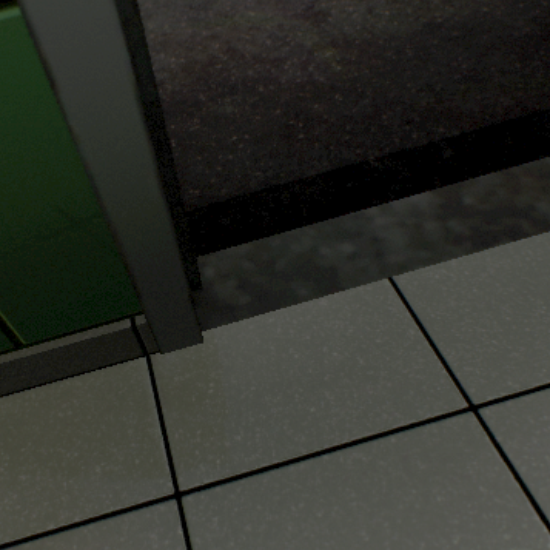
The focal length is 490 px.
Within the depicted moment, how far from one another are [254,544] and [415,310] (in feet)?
1.70

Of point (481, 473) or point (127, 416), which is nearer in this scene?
point (481, 473)

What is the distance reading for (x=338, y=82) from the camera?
1.51 meters

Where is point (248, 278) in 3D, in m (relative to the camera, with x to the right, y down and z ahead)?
(-0.06, 0.01, 1.04)

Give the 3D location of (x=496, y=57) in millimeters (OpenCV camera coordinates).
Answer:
(582, -572, 1531)

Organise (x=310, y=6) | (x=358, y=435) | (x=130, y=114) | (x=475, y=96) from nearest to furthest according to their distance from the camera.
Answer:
(x=130, y=114) → (x=358, y=435) → (x=475, y=96) → (x=310, y=6)

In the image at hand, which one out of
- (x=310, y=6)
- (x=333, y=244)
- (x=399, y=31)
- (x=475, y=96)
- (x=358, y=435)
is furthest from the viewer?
(x=310, y=6)

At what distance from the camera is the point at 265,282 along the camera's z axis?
1.03 meters

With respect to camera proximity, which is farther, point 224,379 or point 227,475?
point 224,379

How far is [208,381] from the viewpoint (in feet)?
2.89

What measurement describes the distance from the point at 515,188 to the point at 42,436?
1.10 meters

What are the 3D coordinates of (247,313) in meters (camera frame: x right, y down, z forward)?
(-0.06, 0.08, 0.98)

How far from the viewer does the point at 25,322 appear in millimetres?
774

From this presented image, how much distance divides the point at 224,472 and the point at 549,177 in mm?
947

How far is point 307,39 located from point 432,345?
3.81 feet

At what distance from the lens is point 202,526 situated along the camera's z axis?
710mm

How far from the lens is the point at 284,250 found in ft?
3.58

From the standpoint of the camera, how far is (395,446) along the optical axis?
80cm

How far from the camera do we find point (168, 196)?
0.83 m

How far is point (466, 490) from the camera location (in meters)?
0.75

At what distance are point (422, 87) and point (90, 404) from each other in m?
1.19

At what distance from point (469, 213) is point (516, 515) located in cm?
63

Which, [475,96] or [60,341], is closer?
[60,341]
